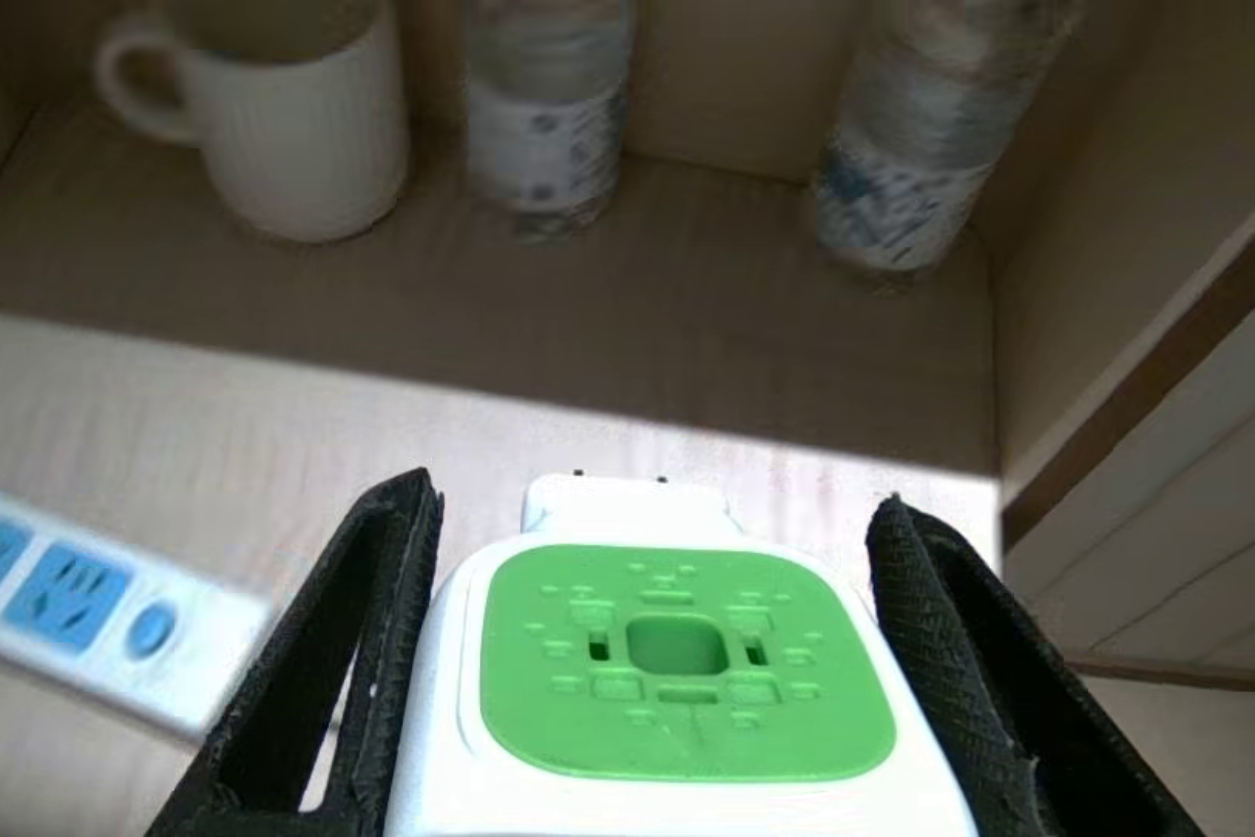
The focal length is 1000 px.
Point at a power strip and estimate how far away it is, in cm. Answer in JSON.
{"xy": [51, 596], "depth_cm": 33.3}
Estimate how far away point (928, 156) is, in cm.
36.9
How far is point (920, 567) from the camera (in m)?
0.101
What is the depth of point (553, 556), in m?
0.088
